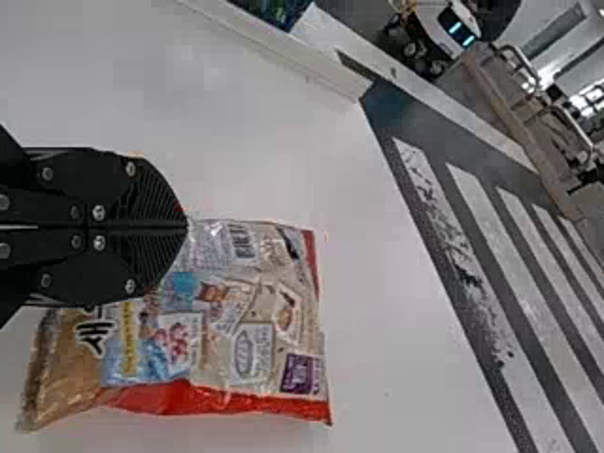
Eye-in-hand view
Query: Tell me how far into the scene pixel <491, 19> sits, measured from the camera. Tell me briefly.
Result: 13.4 ft.
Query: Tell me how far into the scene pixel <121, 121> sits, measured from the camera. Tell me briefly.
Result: 1.2 ft.
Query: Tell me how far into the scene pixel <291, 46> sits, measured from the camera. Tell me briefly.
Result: 2.1 ft.
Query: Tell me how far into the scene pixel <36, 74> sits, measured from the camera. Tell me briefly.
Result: 1.1 ft.
